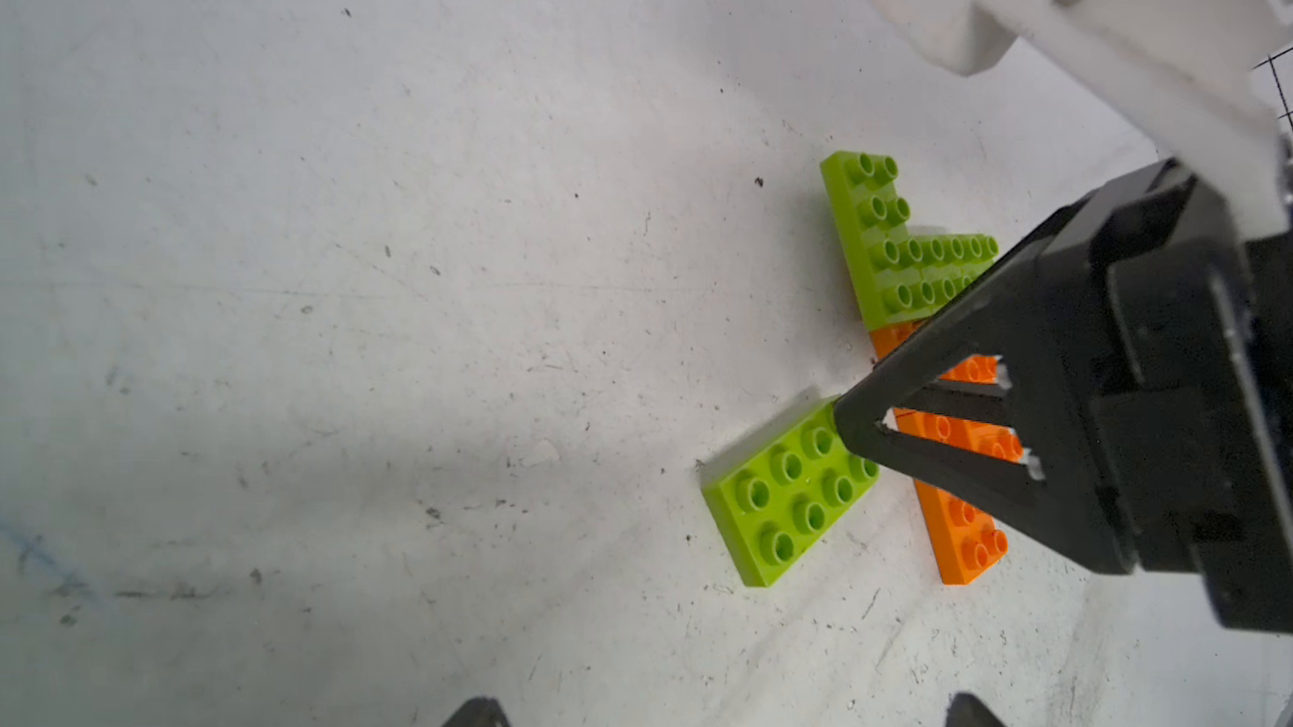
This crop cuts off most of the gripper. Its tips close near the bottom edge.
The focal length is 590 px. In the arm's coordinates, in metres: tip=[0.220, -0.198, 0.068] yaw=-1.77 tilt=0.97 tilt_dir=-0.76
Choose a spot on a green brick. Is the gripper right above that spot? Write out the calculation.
Green brick: at (777, 504)
Going straight down, the gripper lands at: (551, 679)
Offset right in the image ≈ 0.061 m
Offset up in the image ≈ 0.041 m
Image right, in the arm's axes = (cos(yaw), sin(yaw)) = (cos(-1.77), sin(-1.77)) = (-0.198, -0.980)
Image up, in the arm's axes = (-sin(yaw), cos(yaw)) = (0.980, -0.198)
Move = offset right × image right + offset up × image up = 0.061 × (-0.198, -0.980) + 0.041 × (0.980, -0.198) = (0.028, -0.068) m
Goal = tip + move = (0.220, -0.198) + (0.028, -0.068) = (0.248, -0.266) m
Length of the move = √(0.028² + (-0.068)²) = 0.074 m
Lined up (within 0.02 m)? 0.074 ≥ 0.02, so no
